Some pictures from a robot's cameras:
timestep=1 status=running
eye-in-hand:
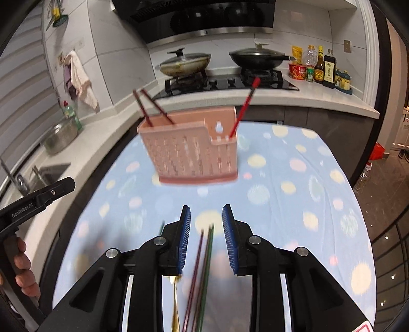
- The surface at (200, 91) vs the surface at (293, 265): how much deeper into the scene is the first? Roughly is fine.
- About 26 inches further away.
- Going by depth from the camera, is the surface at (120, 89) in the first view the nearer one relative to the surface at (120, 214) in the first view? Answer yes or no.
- no
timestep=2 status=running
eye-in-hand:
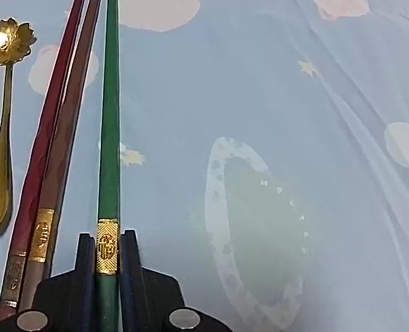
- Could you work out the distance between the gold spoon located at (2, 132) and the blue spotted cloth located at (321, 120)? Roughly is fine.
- They're about 5 inches apart.
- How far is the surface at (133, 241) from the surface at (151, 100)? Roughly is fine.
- About 3 inches, straight-line.
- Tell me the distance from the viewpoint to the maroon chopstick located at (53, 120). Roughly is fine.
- It's roughly 6 inches from the lens.
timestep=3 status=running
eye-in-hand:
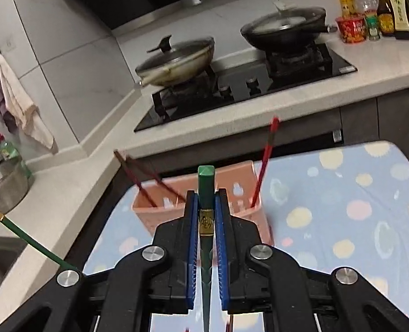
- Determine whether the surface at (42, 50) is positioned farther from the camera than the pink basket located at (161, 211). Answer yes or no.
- yes
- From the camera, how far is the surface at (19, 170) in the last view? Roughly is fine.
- Around 31 inches.
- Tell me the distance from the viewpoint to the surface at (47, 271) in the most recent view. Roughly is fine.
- It's about 19 inches away.
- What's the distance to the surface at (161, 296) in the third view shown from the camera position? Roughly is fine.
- It's about 3 inches away.
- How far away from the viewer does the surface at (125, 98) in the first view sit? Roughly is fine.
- 30 inches.
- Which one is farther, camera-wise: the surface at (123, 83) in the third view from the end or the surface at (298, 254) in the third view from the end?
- That would be the surface at (123, 83) in the third view from the end.
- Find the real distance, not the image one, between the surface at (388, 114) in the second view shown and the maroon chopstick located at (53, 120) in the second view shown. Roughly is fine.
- Close to 6 inches.
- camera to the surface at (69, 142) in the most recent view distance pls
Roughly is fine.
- 34 inches.
